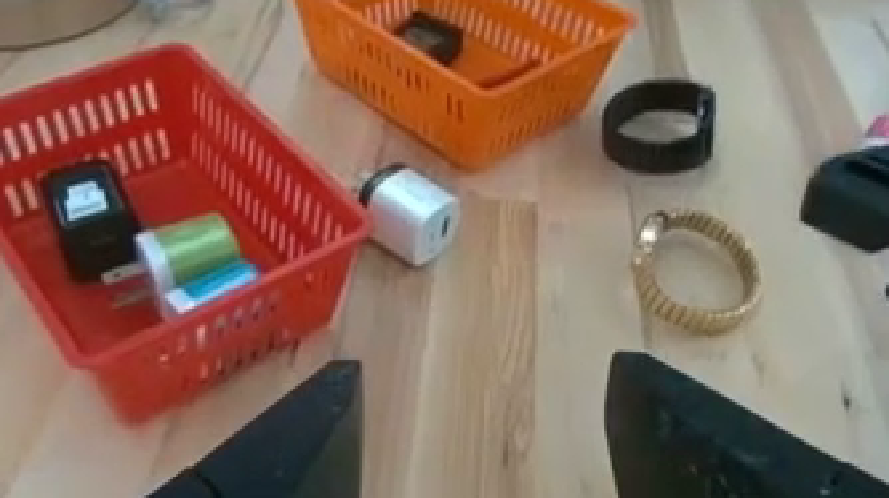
How far apart are the jaw tips and the red basket at column 147, row 113? Reply in plain English.
=> Estimated at 0.320 m.
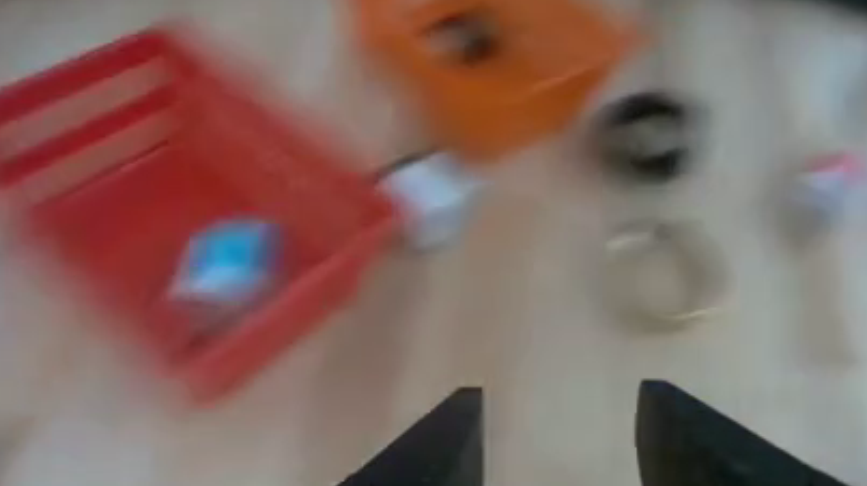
How far apart are the jaw tips and the red basket at column 128, row 145? Reply in plain English.
=> Estimated at 0.301 m.
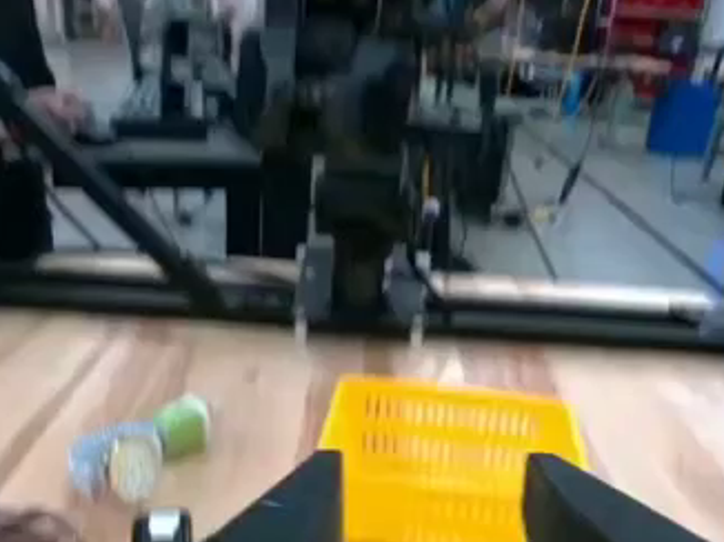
How far apart are the jaw tips and the yellow basket at column 434, row 443? Reply in plain English.
=> Estimated at 0.384 m.
